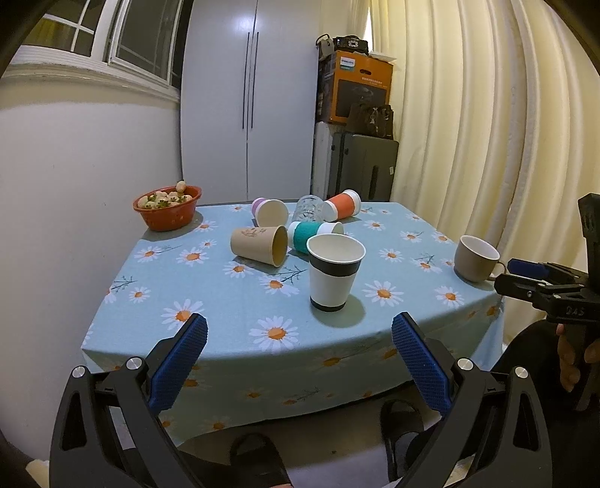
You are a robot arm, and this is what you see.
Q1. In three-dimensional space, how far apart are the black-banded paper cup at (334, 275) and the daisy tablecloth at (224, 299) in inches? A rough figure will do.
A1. 6 in

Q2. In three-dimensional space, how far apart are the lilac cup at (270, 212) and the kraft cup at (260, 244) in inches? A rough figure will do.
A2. 6 in

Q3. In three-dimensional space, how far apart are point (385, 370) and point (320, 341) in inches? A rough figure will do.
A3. 7 in

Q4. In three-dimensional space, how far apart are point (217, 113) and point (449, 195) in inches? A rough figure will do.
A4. 62 in

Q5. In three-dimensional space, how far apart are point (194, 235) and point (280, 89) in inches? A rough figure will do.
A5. 57 in

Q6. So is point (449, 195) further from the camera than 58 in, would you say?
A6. no

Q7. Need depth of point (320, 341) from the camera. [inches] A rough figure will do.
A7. 11 in

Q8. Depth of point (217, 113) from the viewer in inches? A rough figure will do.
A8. 54 in

